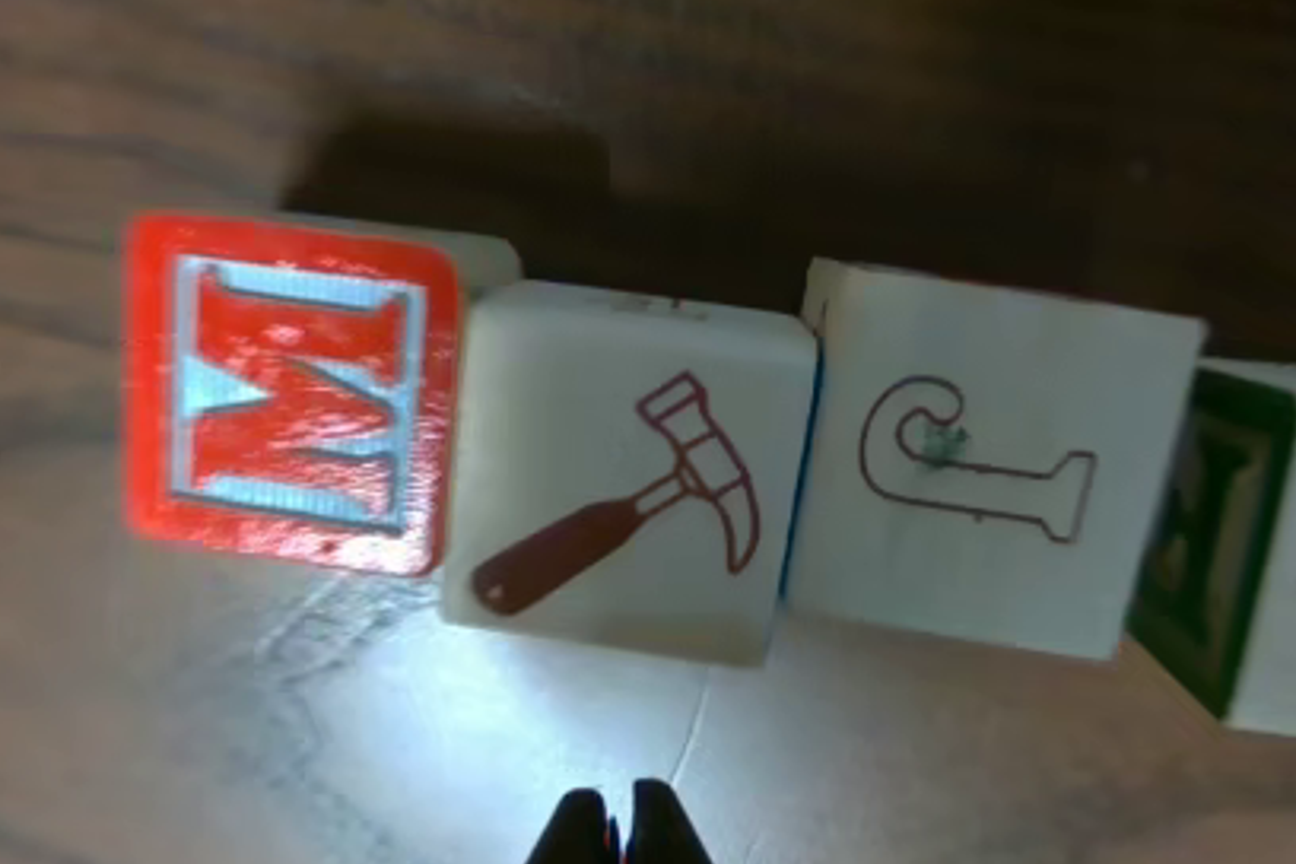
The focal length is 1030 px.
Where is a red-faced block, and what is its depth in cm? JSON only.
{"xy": [297, 322], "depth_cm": 8.9}
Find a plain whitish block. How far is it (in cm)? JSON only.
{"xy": [1002, 392], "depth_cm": 8.5}
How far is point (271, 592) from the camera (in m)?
0.13
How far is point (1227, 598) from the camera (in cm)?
9.0
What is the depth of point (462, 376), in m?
0.09
